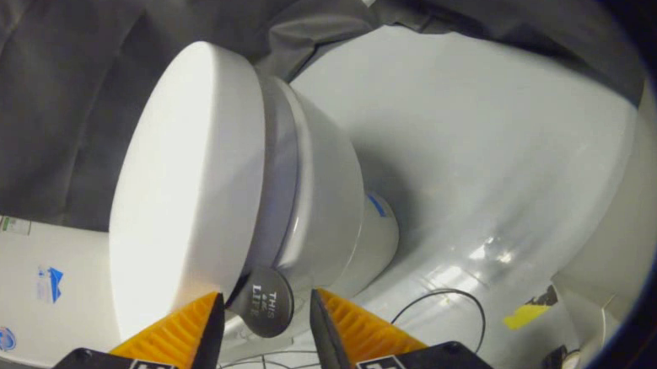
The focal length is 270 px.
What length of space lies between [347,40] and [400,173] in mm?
567

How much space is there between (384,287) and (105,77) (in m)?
1.04

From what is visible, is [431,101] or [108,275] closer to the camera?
[108,275]

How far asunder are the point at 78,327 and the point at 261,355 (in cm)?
48.1

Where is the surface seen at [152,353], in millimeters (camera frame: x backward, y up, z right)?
(-67, -76, -62)

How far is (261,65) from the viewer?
886 mm

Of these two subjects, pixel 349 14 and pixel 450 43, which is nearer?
pixel 450 43

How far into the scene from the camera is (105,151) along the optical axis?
2.449ft

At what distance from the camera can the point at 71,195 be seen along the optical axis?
720 mm

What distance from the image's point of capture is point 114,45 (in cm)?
53.2

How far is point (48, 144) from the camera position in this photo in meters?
0.54

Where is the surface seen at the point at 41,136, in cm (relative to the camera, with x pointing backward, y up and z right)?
(-50.4, 20.1, -94.0)

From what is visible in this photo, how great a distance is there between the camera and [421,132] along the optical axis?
57.6 cm

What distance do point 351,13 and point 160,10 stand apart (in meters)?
0.61

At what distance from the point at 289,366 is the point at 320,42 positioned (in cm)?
111.8

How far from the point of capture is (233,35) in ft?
2.45

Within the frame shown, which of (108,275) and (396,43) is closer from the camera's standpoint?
(108,275)

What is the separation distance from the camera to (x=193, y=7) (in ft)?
1.93

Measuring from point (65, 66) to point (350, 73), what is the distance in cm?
89.9

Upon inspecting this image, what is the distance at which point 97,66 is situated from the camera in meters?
0.54

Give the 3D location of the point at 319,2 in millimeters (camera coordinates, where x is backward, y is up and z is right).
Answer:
(-704, 687, 15)
